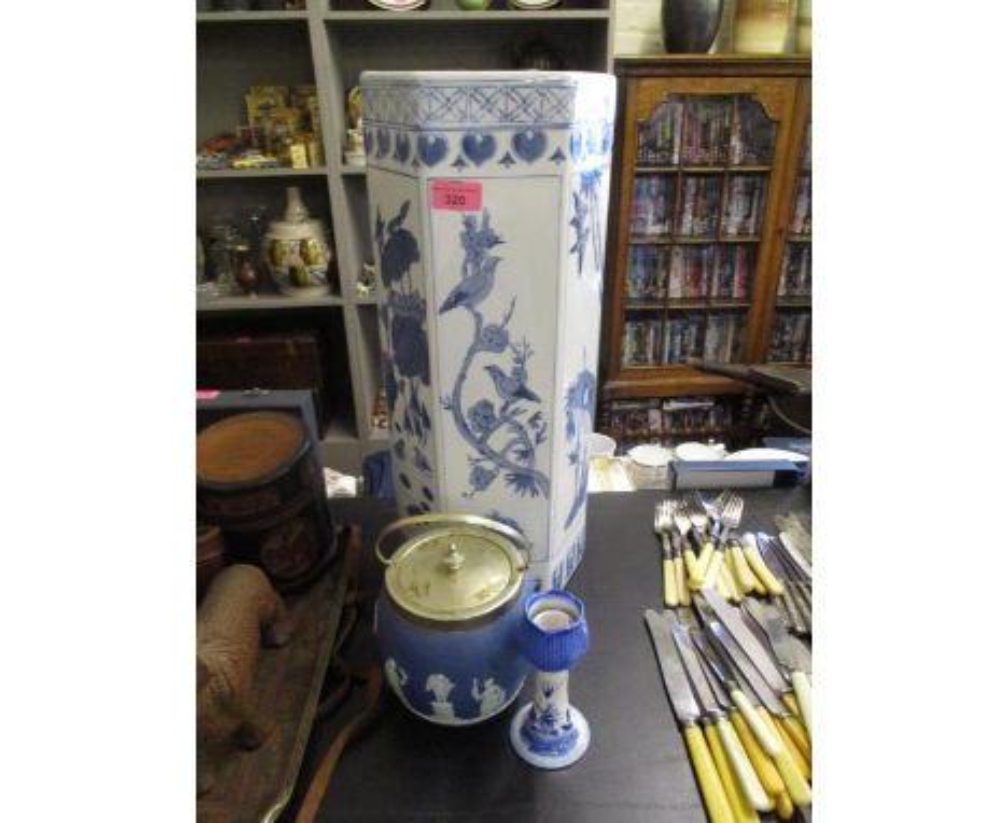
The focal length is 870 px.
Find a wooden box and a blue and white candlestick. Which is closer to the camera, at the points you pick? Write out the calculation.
Wooden box: pixel (266, 365), depth ≈ 171.3 cm
Blue and white candlestick: pixel (552, 664), depth ≈ 60.5 cm
Depths: 60.5 < 171.3
Closer: blue and white candlestick
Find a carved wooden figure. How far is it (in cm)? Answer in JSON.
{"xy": [233, 664], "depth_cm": 62.7}
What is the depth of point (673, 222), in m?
1.820
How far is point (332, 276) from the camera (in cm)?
172.2
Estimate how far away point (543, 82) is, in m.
0.644
